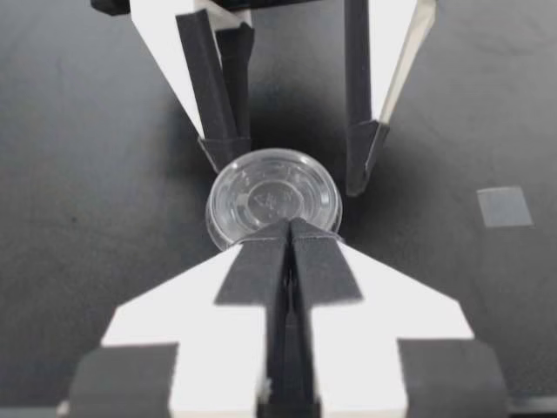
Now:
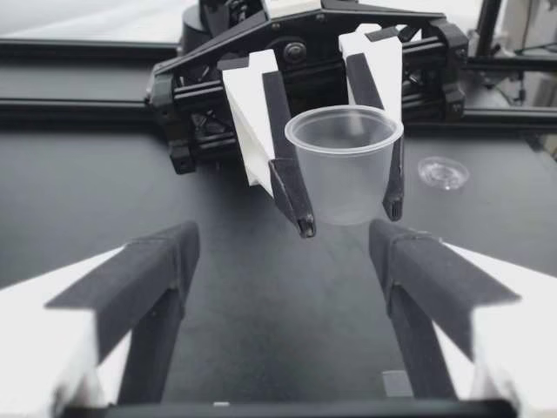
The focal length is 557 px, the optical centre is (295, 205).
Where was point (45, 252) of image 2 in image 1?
out of view
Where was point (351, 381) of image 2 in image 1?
[430, 205]
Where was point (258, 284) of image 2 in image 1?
[284, 62]
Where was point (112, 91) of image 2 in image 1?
out of view
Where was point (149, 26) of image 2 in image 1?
out of view
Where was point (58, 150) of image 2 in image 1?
out of view
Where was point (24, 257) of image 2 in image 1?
out of view
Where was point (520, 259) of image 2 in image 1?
out of view
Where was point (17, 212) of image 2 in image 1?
out of view
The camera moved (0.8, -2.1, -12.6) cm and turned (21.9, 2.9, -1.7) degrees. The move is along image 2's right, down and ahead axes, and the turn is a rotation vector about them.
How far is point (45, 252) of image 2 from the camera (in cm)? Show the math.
Match in image 1: out of view, so can't triangulate
Depth ≈ 41.5 cm
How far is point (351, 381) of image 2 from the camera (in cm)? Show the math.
Match in image 1: (430, 205)
Lens distortion: small
Without the rotation = (430, 205) rotated by (-21.9, -2.9, 1.7) degrees = (406, 432)
Disparity in x = 406 − 351 = 55 px
Pixels from centre = 406 − 295 = 111 px
Depth = (focal length × move right − pixels from centre × move ahead) / disparity = (557 × 0.8 − 111 × (-12.6)) / 55 = (445.6 − (-1398.6)) / 55 = 1844.2 / 55 = 33.5 cm
